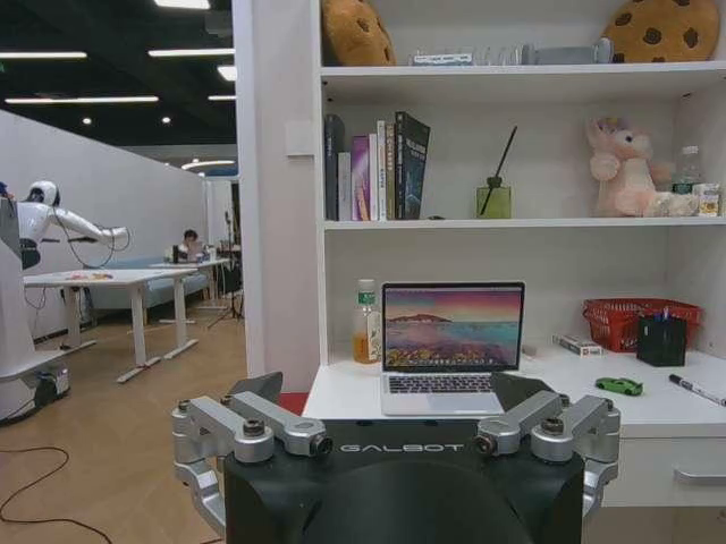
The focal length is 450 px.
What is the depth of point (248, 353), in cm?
131.6
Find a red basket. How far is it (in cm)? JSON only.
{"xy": [610, 316], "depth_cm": 113.5}
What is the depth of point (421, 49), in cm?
120.5
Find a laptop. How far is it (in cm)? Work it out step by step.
Pixel: (449, 333)
Edges: (383, 349), (520, 349)
Span in the image = 520 − 383 = 137 px
True span ≈ 29.4 cm
Depth = focal length × true span ÷ span in the image = 450 × 29.4 ÷ 137 = 96.6 cm
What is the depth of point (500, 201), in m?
1.20
